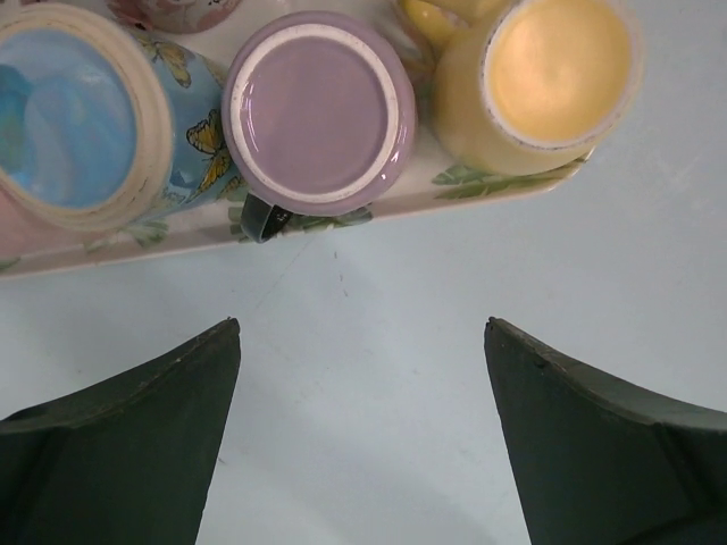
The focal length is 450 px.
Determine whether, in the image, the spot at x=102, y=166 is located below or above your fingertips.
above
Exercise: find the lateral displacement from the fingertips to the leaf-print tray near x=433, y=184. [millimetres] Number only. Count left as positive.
-42
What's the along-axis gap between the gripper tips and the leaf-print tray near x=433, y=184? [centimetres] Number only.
13.2
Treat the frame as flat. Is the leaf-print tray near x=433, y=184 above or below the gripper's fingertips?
above
